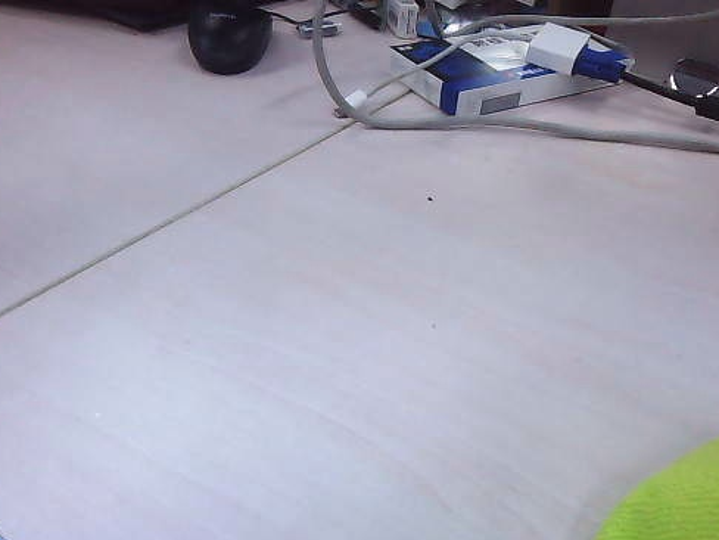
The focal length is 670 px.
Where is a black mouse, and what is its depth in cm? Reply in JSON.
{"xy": [230, 33], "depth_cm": 51.6}
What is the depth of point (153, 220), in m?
0.369
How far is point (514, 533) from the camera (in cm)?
24.0
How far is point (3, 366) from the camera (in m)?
0.279
